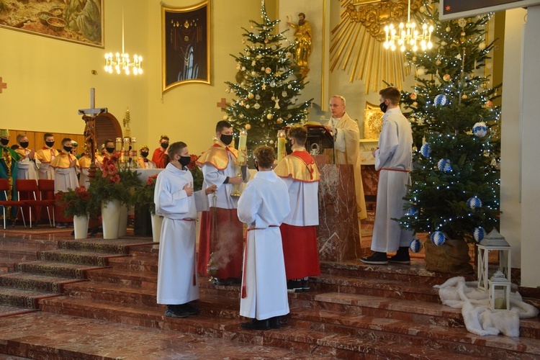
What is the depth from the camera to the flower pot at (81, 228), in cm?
999.2
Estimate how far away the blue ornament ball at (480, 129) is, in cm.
654.3
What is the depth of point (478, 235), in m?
6.234
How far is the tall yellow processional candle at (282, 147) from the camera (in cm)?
708.6
